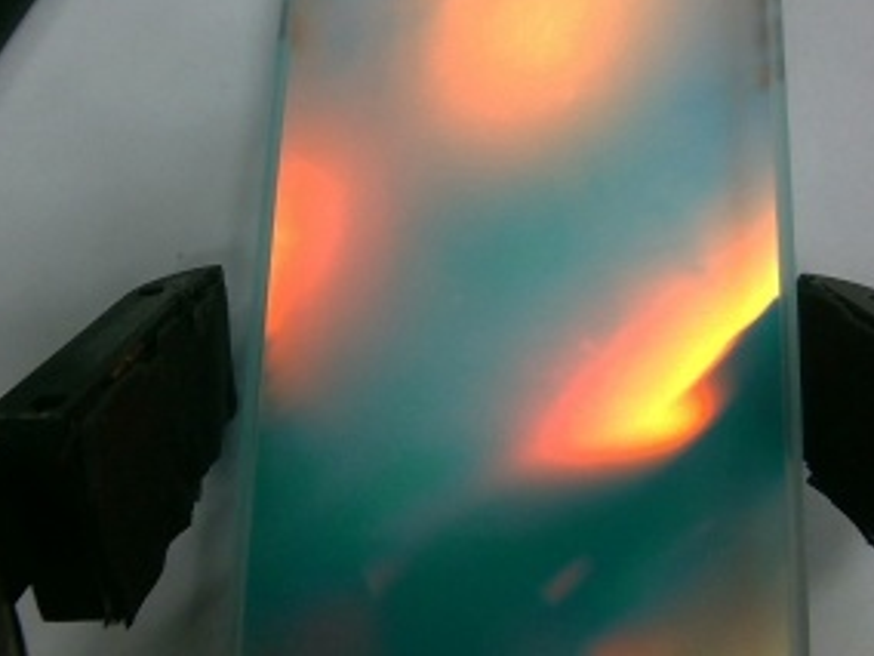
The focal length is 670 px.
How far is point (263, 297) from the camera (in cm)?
8.5
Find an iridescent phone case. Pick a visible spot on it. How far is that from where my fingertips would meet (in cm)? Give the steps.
Where the fingertips would meet: at (500, 331), depth ≈ 11.4 cm
Iridescent phone case: at (527, 497), depth ≈ 7.9 cm
Forward = object depth - fingertip depth = 7.9 - 11.4 = -3.5 cm
Right of the fingertips ≈ 0.0 cm
Down from the fingertips ≈ 1.7 cm
Straight-line distance = sqrt(forward^2 + right^2 + down^2) = sqrt((-3.5)^2 + 0.0^2 + 1.7^2) = 3.9 cm
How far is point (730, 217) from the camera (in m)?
0.086
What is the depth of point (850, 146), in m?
0.104
